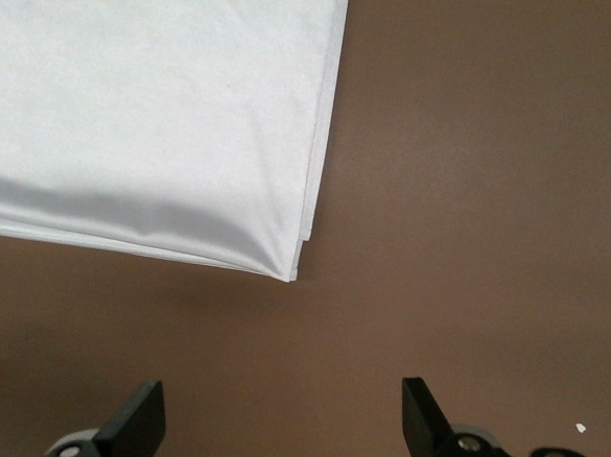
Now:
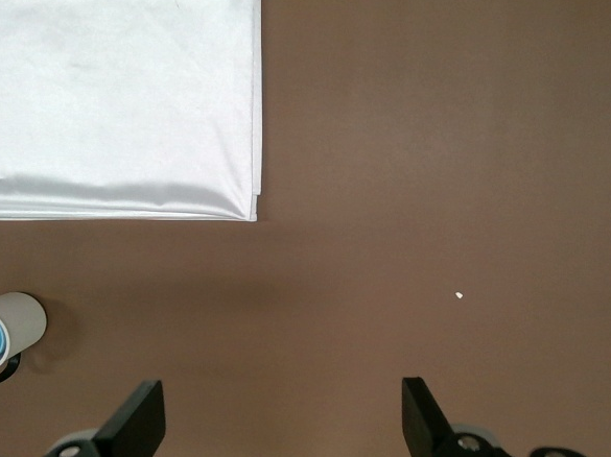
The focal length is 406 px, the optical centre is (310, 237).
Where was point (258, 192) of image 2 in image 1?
[307, 236]
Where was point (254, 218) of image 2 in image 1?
[294, 276]
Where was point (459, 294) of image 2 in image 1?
[580, 427]
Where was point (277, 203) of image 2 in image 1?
[332, 257]
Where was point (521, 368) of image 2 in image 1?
out of view
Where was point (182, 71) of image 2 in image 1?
[212, 22]
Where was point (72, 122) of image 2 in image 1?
[14, 77]
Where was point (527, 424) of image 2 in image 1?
out of view
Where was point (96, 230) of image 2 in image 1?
[32, 257]
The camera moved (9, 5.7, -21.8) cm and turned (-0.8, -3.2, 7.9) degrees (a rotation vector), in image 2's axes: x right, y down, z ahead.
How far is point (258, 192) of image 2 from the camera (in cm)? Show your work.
In image 1: (307, 236)
Lens distortion: small
Corrected for the turn = (307, 236) rotated by (0.8, 3.2, -7.9) degrees = (329, 229)
Shift in x = 329 - 258 = 71 px
Pixels from centre = 329 - 310 = 19 px
Depth = (focal length · move right - pixels from centre · move ahead) / shift = (406 · 9 - 19 · (-21.8)) / 71 = (3654 - (-414.2)) / 71 = 4068.2 / 71 = 57.3 cm
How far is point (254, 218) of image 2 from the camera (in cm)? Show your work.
In image 1: (294, 276)
Lens distortion: small
Corrected for the turn = (294, 276) rotated by (0.8, 3.2, -7.9) degrees = (322, 271)
Shift in x = 322 - 254 = 68 px
Pixels from centre = 322 - 310 = 12 px
Depth = (focal length · move right - pixels from centre · move ahead) / shift = (406 · 9 - 12 · (-21.8)) / 68 = (3654 - (-261.6)) / 68 = 3915.6 / 68 = 57.6 cm
